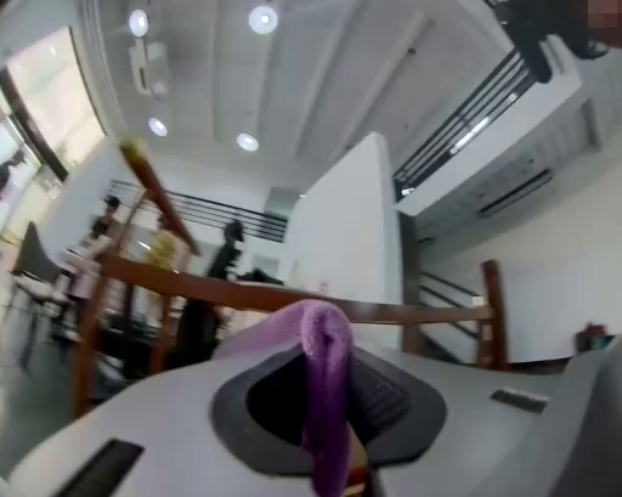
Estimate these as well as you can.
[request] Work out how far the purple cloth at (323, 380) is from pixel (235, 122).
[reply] They're about 594.5 centimetres apart.
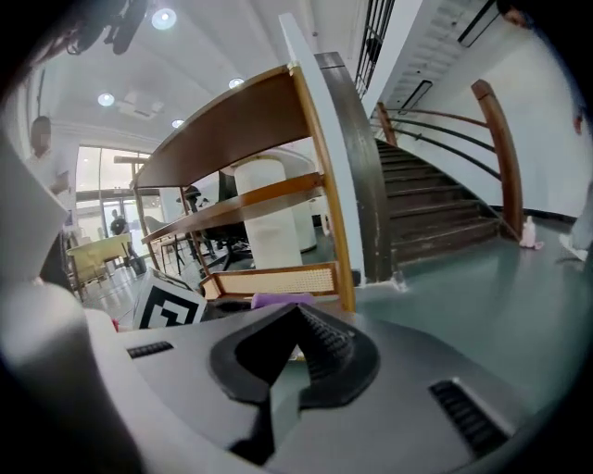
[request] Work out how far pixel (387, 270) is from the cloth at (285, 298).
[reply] They're about 55.1 centimetres apart.
